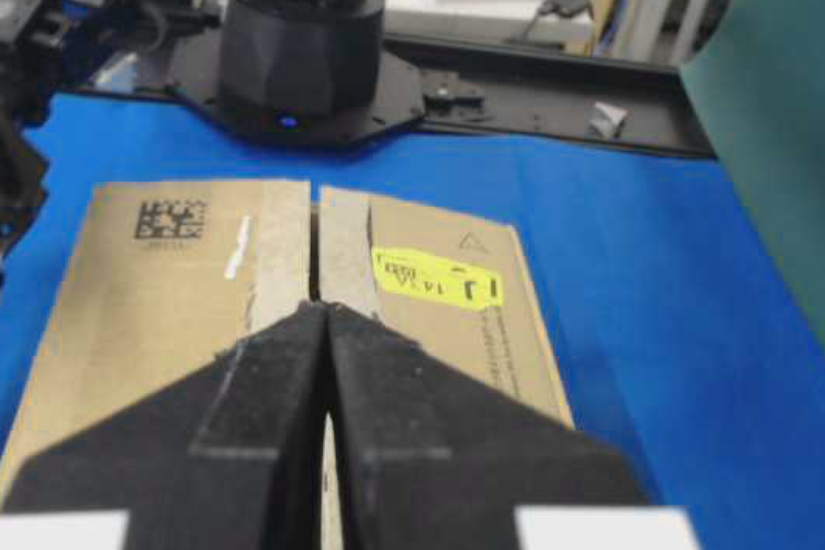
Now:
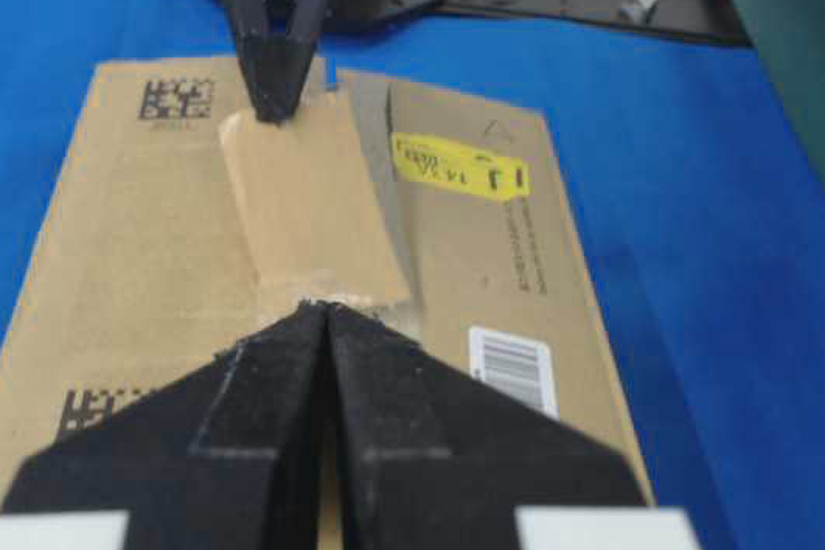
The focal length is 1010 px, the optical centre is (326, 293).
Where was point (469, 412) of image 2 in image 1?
on the gripper
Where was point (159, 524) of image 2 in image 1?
on the gripper
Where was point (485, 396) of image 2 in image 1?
on the gripper
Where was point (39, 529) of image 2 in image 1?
on the gripper
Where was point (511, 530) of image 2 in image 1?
on the gripper
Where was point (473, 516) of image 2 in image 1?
on the gripper
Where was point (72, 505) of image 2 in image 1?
on the gripper
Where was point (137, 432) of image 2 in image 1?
on the gripper
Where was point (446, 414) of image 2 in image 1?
on the gripper
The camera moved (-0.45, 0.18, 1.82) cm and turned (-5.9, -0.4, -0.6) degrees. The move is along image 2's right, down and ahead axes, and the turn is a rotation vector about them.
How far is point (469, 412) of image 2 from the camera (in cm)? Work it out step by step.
In image 1: it moves with the camera, so can't triangulate
Estimated depth ≈ 10.9 cm
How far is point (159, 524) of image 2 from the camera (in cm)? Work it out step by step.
In image 1: it moves with the camera, so can't triangulate
Estimated depth ≈ 8.4 cm
